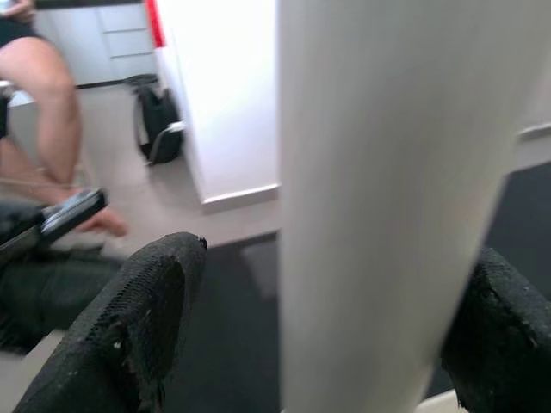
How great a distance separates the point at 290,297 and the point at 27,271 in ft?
0.428

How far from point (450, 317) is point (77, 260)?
0.155 metres

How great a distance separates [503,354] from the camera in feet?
0.206

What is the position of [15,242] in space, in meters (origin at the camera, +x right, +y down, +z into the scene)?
(-0.111, 0.016, 0.147)

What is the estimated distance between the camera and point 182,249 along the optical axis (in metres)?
0.082

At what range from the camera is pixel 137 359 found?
64 mm

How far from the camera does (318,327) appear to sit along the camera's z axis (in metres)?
0.067

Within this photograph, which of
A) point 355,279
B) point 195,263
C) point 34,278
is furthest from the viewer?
point 34,278

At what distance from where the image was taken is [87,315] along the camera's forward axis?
62 mm

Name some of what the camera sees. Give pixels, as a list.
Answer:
- leg (388, 199)

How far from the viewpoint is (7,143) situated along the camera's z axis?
865 mm

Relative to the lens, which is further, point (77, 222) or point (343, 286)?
point (77, 222)

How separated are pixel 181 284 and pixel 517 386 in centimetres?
6.7

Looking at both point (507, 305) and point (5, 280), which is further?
point (5, 280)

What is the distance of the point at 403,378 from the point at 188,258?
0.054 m

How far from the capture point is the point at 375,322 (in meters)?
0.065

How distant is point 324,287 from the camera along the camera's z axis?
0.063m

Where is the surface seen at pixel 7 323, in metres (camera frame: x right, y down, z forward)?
(-0.113, 0.050, 0.146)
